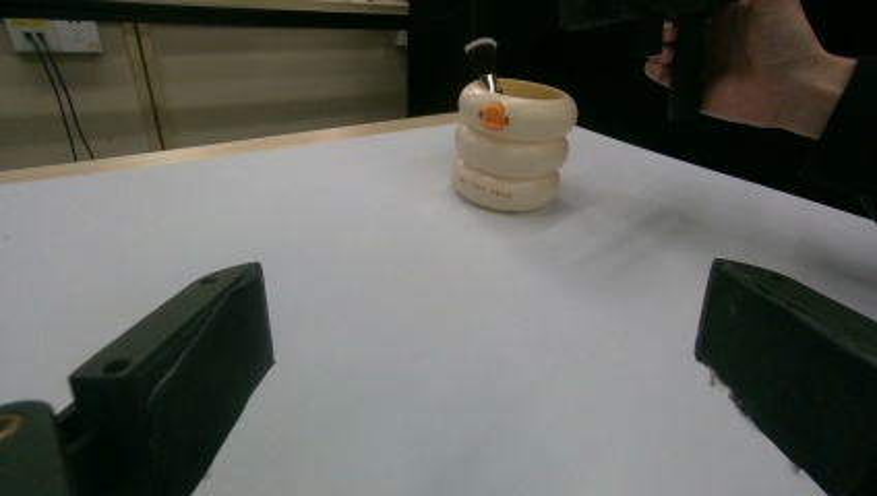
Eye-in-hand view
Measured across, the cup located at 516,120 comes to 9.8 centimeters.
